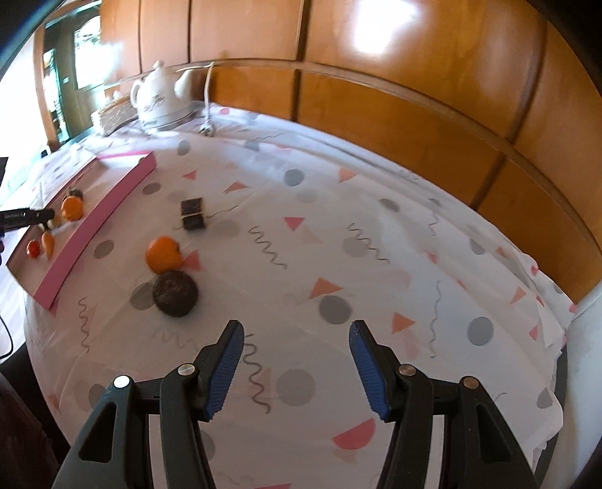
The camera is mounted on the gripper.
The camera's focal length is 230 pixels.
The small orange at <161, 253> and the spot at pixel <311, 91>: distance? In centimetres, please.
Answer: About 38.3 cm
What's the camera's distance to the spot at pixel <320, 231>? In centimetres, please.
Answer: About 26.8 cm
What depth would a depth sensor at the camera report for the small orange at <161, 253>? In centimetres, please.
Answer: About 18.8 cm
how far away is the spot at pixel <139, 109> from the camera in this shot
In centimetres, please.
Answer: About 38.3 cm
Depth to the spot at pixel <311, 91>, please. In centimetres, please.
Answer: About 34.7 cm
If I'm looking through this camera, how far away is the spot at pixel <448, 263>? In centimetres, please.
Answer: About 24.5 cm
